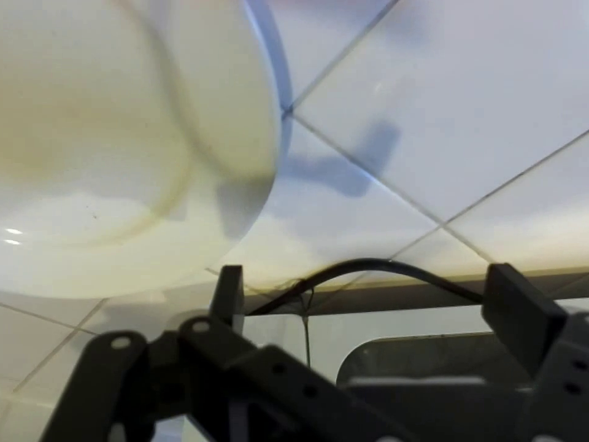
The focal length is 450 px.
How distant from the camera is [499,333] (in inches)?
5.94

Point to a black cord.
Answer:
(376, 265)

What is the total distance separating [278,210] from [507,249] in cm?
13.7

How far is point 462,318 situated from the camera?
259 mm

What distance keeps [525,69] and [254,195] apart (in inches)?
4.74

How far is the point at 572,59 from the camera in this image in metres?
0.178

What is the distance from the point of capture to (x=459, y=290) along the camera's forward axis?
0.948ft

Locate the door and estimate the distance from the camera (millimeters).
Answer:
[425, 358], 252 millimeters

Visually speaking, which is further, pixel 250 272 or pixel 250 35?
pixel 250 272

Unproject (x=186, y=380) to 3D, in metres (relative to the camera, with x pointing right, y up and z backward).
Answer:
(-0.027, -0.040, -0.113)

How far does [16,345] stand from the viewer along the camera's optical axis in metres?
0.325

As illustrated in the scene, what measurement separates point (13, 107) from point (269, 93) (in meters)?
0.099

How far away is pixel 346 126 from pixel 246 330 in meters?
0.126

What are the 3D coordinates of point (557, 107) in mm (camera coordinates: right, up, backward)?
(111, 48, -195)

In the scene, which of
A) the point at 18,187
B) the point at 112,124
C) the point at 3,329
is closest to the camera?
the point at 112,124

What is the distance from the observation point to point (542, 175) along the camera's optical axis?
22.3cm

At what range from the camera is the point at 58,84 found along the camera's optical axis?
16.4 centimetres

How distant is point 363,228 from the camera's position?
247mm

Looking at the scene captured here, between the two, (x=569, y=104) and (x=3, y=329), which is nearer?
(x=569, y=104)
